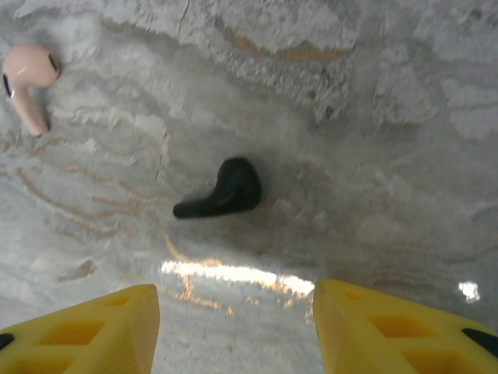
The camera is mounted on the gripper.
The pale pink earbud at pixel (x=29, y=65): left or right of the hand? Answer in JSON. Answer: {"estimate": "left"}
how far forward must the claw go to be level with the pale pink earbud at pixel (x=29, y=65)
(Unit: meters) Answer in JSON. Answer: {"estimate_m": 0.047}
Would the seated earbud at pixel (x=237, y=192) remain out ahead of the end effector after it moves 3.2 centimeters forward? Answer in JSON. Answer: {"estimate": false}
